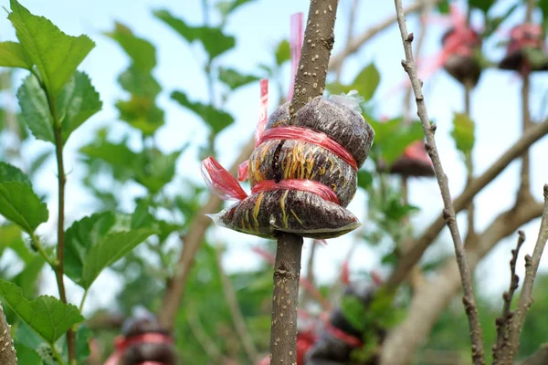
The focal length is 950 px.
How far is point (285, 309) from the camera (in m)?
0.54
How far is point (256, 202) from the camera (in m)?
0.56
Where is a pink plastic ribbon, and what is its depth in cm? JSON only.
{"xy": [295, 48], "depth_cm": 64.5}
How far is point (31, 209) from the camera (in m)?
0.64
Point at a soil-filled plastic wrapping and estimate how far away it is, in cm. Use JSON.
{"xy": [300, 173], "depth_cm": 55.8}
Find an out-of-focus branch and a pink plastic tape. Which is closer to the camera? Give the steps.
Out-of-focus branch: pixel (193, 249), depth ~ 115.7 cm
Pink plastic tape: pixel (237, 192), depth ~ 61.4 cm
Compare the depths: 61.4 < 115.7
Answer: pink plastic tape
